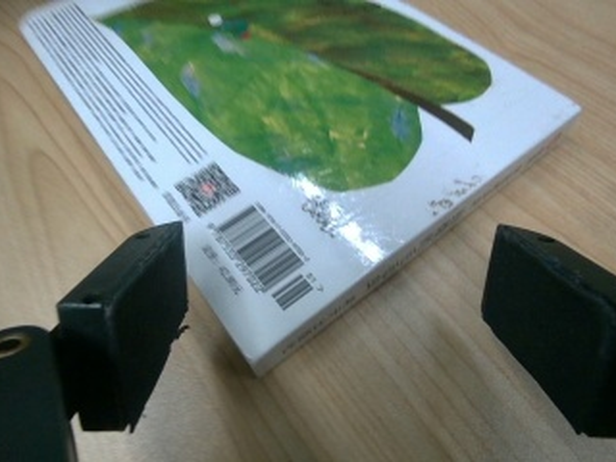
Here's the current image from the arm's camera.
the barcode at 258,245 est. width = 0.012 m
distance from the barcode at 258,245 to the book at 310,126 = 0.044 m
